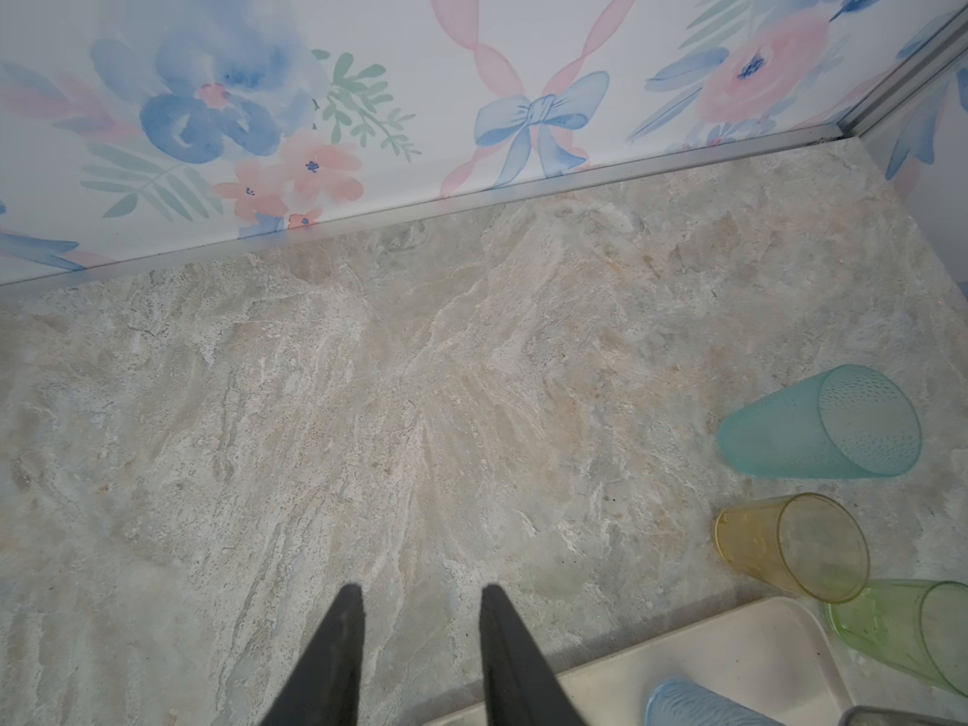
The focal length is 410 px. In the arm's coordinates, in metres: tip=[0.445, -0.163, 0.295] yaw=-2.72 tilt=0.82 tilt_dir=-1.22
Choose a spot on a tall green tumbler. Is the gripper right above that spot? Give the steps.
Tall green tumbler: pixel (836, 427)
Where the gripper would land: (405, 546)
Offset right in the image ≈ 0.319 m
Offset up in the image ≈ 0.078 m
Image right, in the arm's axes = (cos(yaw), sin(yaw)) = (cos(-2.72), sin(-2.72)) = (-0.912, -0.409)
Image up, in the arm's axes = (-sin(yaw), cos(yaw)) = (0.409, -0.912)
Move = offset right × image right + offset up × image up = 0.319 × (-0.912, -0.409) + 0.078 × (0.409, -0.912) = (-0.259, -0.202) m
New position = tip + move = (0.445, -0.163) + (-0.259, -0.202) = (0.186, -0.365) m
Length of the move = √((-0.259)² + (-0.202)²) = 0.328 m
Lined up (within 0.02 m)? 0.328 ≥ 0.02, so no
